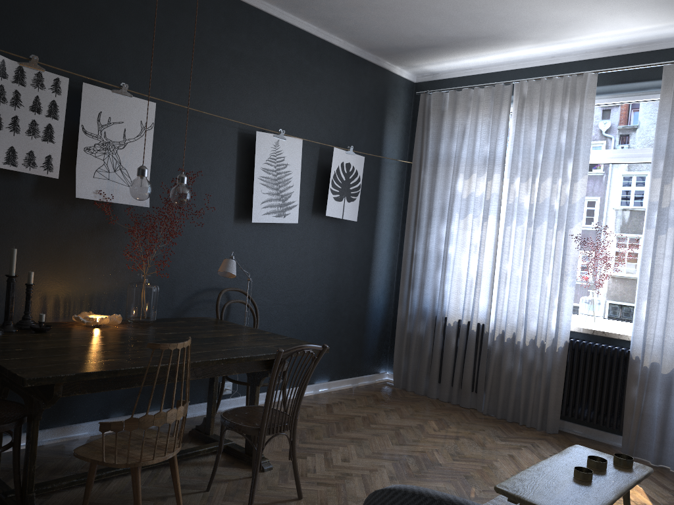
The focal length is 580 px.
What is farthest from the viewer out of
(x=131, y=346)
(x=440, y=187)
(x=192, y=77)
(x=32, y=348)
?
(x=440, y=187)

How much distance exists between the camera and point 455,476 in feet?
11.3

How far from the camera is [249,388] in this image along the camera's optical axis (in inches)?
166

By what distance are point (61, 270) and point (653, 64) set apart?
13.7ft

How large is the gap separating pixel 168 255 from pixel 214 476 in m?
1.54

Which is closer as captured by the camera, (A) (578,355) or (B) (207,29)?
(B) (207,29)

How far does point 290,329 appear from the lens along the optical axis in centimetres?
476

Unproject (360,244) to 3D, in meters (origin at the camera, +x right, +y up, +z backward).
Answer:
(0.21, 0.16, -5.33)

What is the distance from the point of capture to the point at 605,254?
4.51 meters

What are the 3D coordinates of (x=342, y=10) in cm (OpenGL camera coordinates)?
(4, 183, -426)

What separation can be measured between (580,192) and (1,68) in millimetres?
3872

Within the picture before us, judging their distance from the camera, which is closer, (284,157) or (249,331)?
(249,331)

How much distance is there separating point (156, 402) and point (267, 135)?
2.03 m

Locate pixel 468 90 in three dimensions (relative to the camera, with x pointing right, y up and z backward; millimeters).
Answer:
(1156, 1503, -5113)

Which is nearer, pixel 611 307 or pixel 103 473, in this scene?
pixel 103 473

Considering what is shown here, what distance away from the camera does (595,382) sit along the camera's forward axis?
4.38 m

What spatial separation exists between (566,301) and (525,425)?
106cm

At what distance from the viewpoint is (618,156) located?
4.62 metres

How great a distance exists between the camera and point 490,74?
5.18 m

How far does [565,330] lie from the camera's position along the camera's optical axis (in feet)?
14.7

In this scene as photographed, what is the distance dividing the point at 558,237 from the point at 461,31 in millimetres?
1734

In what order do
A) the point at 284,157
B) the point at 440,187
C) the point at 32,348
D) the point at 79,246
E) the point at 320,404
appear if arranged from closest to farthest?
the point at 32,348 → the point at 79,246 → the point at 284,157 → the point at 320,404 → the point at 440,187

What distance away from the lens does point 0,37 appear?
3018 mm
